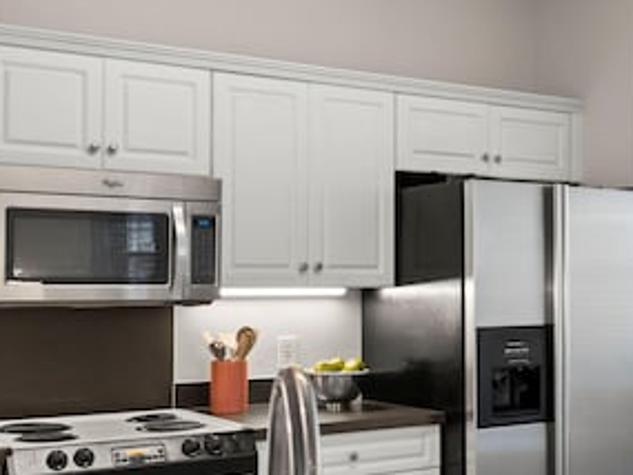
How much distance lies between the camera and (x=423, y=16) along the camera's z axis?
15.9ft

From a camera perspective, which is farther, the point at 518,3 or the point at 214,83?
the point at 518,3

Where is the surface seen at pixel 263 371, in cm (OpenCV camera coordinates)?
(-21, 55, 440)

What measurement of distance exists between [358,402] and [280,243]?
688 millimetres

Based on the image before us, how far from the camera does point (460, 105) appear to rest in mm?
4481

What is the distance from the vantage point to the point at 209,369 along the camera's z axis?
428cm

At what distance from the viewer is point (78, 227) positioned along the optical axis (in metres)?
3.66

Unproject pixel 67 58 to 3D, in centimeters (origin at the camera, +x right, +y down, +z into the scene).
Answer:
(-81, -59, 374)

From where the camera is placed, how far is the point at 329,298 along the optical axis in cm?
455

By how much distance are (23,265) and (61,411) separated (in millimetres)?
706

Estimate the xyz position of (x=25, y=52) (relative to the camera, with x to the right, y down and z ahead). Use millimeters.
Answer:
(-927, -592, 3671)

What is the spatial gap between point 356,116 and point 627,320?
4.41 feet

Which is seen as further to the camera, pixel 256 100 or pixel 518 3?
pixel 518 3

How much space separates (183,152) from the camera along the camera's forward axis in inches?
154

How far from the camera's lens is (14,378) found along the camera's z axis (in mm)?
3958

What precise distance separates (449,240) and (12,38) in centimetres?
162

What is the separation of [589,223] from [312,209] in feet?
3.53

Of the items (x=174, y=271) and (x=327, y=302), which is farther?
(x=327, y=302)

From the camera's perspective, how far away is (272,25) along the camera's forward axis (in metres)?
4.50

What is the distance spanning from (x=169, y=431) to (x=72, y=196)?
2.74 feet

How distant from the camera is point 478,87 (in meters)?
4.69
